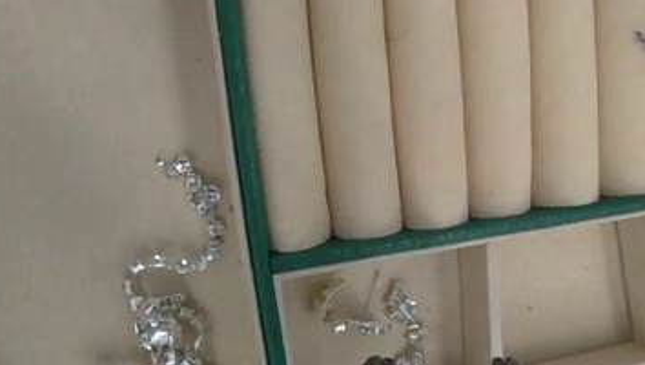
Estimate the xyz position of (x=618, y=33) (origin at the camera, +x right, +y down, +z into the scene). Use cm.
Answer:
(6.6, -3.3, 17.1)

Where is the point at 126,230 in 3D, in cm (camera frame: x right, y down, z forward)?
(-4.0, 1.1, 17.3)

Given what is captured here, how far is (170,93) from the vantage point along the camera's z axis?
172 millimetres

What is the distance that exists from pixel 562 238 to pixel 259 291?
7.9cm

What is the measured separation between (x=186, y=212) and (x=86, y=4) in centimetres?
4.5

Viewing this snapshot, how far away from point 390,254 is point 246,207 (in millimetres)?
31

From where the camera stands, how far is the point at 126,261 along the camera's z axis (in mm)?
174

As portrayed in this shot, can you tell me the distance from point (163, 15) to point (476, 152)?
0.229 feet

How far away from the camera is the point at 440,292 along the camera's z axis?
18.6cm

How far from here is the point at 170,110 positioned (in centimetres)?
17.2

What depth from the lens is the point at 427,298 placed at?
18.5cm

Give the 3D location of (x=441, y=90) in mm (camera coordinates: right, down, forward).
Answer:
(25, -19, 165)

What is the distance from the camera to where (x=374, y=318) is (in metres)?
0.184

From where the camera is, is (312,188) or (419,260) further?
(419,260)

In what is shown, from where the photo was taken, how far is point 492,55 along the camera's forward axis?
167mm

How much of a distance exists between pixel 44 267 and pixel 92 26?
5.0cm

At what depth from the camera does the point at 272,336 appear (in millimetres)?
161

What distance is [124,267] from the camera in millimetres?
174

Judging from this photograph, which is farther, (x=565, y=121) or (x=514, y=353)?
(x=514, y=353)
